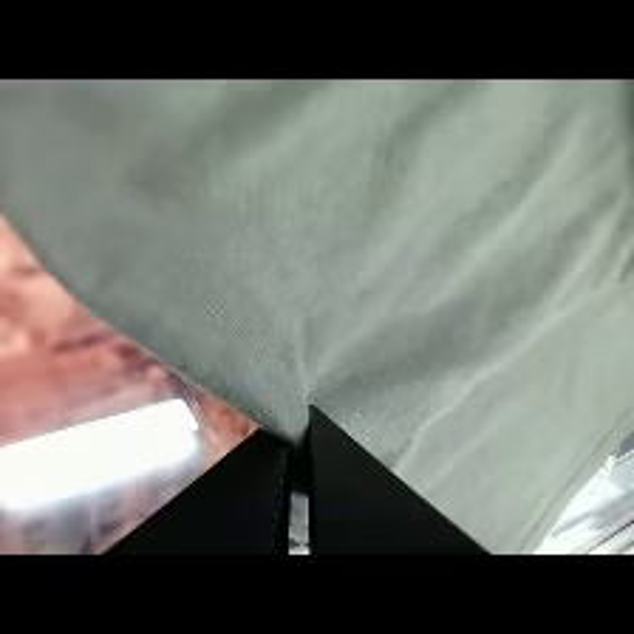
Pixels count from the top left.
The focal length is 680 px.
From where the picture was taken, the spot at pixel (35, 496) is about 0.197 m away.
